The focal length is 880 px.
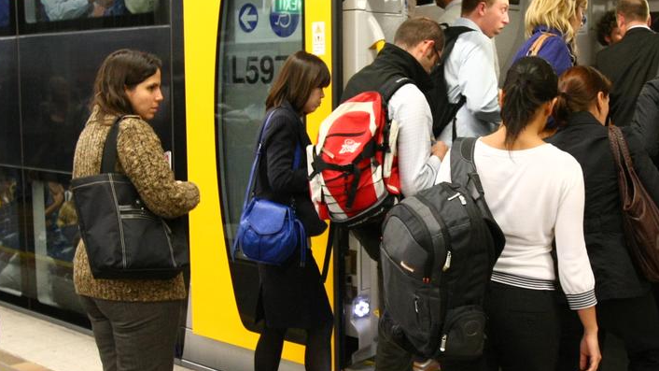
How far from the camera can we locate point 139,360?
3.17 meters

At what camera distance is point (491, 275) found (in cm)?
268

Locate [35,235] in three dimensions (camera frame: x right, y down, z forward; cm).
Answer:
(-213, 36, 662)

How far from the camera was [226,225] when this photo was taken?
4912 mm

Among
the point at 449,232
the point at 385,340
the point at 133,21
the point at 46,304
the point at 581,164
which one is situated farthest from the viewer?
the point at 46,304

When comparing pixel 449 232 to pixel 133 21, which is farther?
pixel 133 21

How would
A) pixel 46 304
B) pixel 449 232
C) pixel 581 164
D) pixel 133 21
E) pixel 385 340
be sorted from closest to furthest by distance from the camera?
1. pixel 449 232
2. pixel 581 164
3. pixel 385 340
4. pixel 133 21
5. pixel 46 304

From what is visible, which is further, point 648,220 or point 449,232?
point 648,220

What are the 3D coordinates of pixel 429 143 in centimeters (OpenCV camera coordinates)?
(41, -17, 355)

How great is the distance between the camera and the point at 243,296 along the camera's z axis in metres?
4.86

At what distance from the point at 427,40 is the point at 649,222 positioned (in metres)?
1.21

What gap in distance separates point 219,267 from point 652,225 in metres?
2.63

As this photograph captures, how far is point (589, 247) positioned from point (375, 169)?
0.89 metres

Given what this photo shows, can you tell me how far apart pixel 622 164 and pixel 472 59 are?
118 centimetres

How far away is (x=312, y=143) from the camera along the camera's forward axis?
173 inches

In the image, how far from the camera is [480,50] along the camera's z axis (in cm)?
403

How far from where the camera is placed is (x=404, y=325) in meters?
2.60

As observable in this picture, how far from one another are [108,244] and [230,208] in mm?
1880

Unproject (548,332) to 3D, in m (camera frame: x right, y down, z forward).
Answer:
(0.68, 0.46, 2.69)

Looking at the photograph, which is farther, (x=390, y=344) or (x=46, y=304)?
(x=46, y=304)

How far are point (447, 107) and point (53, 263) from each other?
11.7ft

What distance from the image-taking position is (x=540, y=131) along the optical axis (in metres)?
2.76

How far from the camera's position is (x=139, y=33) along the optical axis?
5393 millimetres
